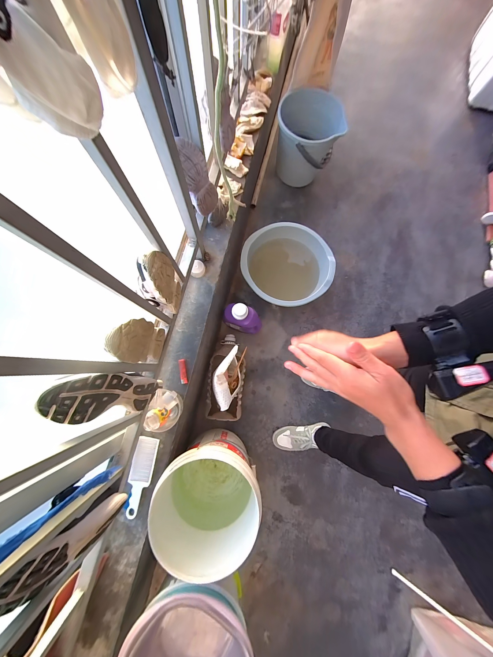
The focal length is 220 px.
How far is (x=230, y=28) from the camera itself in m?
0.553

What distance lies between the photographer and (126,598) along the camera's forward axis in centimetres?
58.5

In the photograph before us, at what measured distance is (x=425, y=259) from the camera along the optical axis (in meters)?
1.127

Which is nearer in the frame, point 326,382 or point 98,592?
point 326,382

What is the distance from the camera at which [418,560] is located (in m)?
0.859

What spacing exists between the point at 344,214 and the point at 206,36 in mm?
939

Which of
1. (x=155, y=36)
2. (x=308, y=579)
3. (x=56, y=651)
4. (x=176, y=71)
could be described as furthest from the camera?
(x=308, y=579)

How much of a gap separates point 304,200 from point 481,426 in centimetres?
116.5

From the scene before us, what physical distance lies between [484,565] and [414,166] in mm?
1714

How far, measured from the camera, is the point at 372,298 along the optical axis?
1079 millimetres

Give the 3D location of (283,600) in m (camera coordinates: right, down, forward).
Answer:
(0.144, 1.052, 0.832)

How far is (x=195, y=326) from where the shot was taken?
74.6 cm

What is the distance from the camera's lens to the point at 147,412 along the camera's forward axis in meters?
0.594

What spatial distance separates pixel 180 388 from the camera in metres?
0.708

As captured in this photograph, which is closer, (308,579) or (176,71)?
(176,71)

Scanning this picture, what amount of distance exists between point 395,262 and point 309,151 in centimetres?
68.1

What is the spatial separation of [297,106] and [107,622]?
195.0 centimetres

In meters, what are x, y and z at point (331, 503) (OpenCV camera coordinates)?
(0.357, 0.735, 0.902)

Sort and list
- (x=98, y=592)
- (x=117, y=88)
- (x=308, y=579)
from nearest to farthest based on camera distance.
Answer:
(x=117, y=88) → (x=98, y=592) → (x=308, y=579)

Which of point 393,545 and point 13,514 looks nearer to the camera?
point 13,514

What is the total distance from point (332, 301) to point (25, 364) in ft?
3.566

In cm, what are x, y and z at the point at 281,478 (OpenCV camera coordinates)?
(14.9, 64.1, 91.8)

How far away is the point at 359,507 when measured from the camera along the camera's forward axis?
90.8 cm
